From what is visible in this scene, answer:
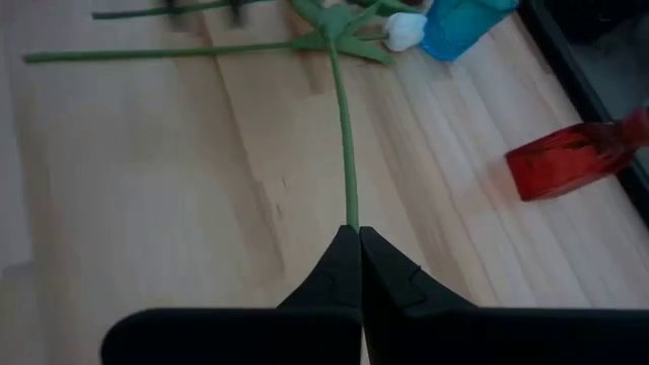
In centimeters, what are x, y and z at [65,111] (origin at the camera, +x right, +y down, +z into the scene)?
(-17.9, -5.0, 22.3)

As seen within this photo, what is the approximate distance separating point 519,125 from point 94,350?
0.406m

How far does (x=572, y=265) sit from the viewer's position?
30.4 cm

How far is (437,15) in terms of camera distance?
320 mm

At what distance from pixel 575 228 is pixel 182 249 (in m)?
0.356

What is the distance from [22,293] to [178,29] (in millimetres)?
213

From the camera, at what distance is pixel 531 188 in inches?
11.97

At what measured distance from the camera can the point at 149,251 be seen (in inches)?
8.20

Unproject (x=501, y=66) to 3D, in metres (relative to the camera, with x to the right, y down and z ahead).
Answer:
(0.199, -0.134, 0.372)

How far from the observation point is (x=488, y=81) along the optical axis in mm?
357

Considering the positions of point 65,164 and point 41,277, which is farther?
point 65,164

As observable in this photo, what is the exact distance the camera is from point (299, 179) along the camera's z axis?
0.254m

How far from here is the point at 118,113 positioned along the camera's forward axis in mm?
233

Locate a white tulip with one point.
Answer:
[345,122]

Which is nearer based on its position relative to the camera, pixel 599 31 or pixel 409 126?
pixel 409 126

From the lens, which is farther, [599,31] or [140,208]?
[599,31]

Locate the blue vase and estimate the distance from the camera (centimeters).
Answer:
(461, 25), 31.3 centimeters

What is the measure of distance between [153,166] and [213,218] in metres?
0.055

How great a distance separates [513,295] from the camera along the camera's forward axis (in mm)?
275
